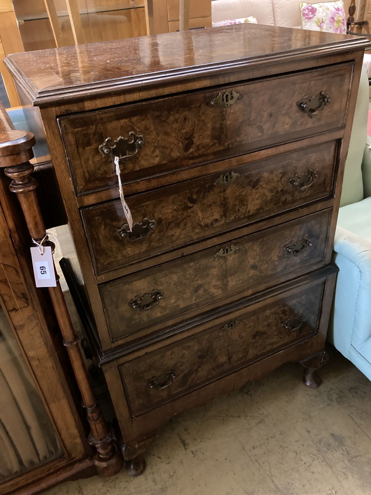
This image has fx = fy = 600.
Next: overall length of the second drawer of chest at 207,206. Answer in m. Digits only.
0.527

How much distance separates the camera from the burr walnut drawer front at 202,126, in m? Digits only.
1.150

Depth reading at the floral cushion at 235,22, in m? Digits only.
3.091

How long is the burr walnut drawer front at 202,126, in m? Digits only.
0.544

